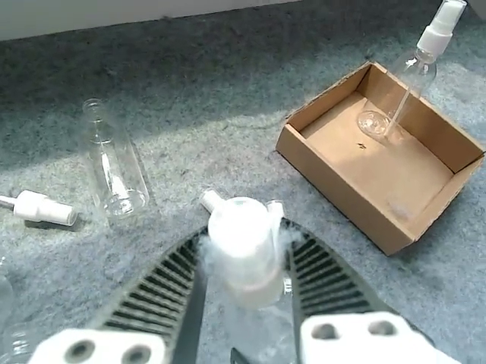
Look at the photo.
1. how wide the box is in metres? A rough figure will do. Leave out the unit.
0.16
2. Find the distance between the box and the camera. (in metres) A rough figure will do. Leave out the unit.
0.32
